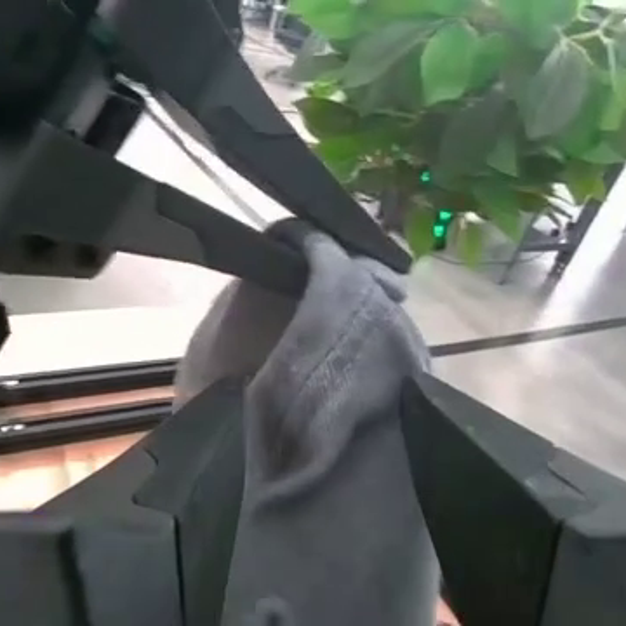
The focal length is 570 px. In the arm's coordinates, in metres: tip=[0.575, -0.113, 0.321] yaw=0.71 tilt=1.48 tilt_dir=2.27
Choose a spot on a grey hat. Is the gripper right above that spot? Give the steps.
Grey hat: at (312, 392)
Going straight down, the gripper lands at: (289, 502)
Gap right in the picture ≈ 0.001 m
Gap up in the picture ≈ 0.011 m
Picture right, in the arm's axes = (cos(yaw), sin(yaw)) = (cos(0.71), sin(0.71)) = (0.758, 0.652)
Picture up, in the arm's axes = (-sin(yaw), cos(yaw)) = (-0.652, 0.758)
Move = gap right * picture right + gap up * picture up = 0.001 * (0.758, 0.652) + 0.011 * (-0.652, 0.758) = (-0.006, 0.009) m
Target = tip + move = (0.575, -0.113) + (-0.006, 0.009) = (0.569, -0.104) m
Length of the move = sqrt((-0.006)^2 + 0.009^2) = 0.011 m
Lined up (within 0.02 m)? 0.011 < 0.02, so yes
